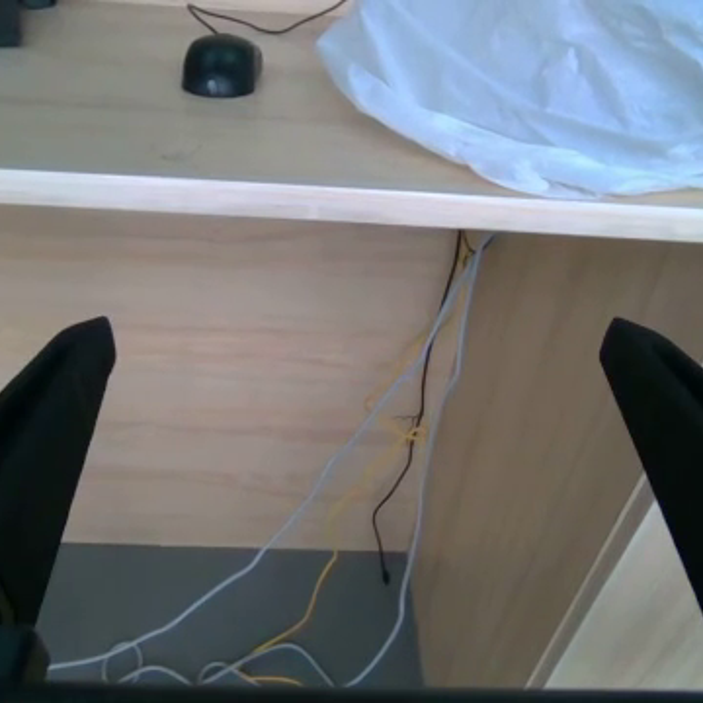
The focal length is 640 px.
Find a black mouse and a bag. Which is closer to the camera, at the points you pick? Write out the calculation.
Black mouse: at (221, 67), depth ≈ 43.3 cm
Bag: at (629, 88), depth ≈ 28.0 cm
Depths: 28.0 < 43.3
Answer: bag
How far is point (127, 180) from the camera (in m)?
0.301
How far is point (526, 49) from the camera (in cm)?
30.0
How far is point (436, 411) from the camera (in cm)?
98.2
